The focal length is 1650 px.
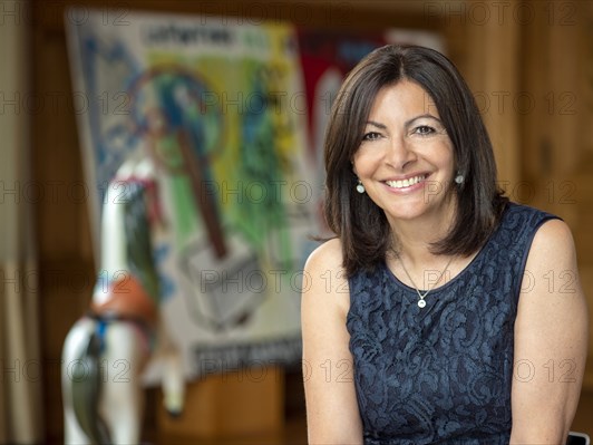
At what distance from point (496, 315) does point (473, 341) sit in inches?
2.5

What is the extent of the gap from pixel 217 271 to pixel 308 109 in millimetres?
957

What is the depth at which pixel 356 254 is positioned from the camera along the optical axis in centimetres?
314

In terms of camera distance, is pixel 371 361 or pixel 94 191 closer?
pixel 371 361

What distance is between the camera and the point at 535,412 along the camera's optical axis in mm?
2787

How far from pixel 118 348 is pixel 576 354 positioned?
2189mm

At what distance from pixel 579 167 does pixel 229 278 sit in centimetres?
234

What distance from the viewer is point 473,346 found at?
9.59ft

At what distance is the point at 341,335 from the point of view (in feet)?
10.2

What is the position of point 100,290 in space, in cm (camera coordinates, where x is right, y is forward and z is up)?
(-56, 476, -20)

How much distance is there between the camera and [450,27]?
28.1 feet

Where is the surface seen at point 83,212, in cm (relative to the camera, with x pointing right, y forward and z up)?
(-88, 680, 4)

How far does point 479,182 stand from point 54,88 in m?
3.89

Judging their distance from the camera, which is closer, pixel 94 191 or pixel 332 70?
pixel 94 191

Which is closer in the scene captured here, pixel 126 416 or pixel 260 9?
pixel 126 416

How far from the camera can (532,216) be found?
9.76 feet

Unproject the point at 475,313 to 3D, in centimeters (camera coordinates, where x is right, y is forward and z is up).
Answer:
(32, 296, -16)

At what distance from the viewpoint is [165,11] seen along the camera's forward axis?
6984 mm

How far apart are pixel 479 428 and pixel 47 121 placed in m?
4.00

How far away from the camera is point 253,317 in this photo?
6.83 meters

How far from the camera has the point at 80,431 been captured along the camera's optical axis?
4.69m

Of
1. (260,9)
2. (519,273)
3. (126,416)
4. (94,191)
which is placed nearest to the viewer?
(519,273)

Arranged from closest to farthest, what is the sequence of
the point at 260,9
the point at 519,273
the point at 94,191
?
1. the point at 519,273
2. the point at 94,191
3. the point at 260,9
